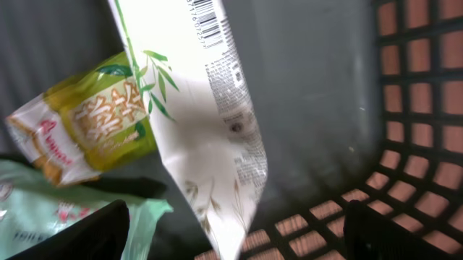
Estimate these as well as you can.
Operator: In the image, going from the teal packet at (40, 208) to the green packet at (81, 132), is the direction up or down?
A. down B. up
Robot: B. up
Operator: Horizontally in the image, which side of the gripper is the teal packet at (40, 208) on?
A. left B. right
Robot: A. left
Operator: Is the gripper located right or left of the green packet at (81, 132) in the camera view?
A. right B. left
Robot: A. right
